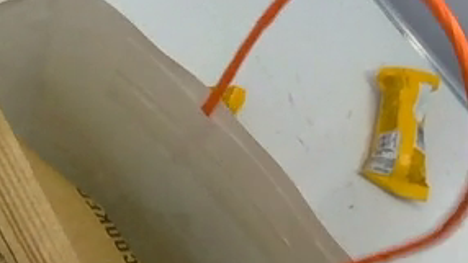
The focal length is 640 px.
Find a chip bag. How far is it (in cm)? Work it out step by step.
Location: (396, 164)
Endpoints: (394, 193), (406, 69)
Apparent size = sqrt((406 - 394)^2 + (193 - 69)^2) = 125 px
True size ≈ 11.9 cm
Depth = focal length * true size / apparent size = 640 * 11.9 / 125 = 60.9 cm
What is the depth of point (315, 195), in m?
0.551
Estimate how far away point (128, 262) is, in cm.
24.4
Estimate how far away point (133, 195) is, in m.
0.264
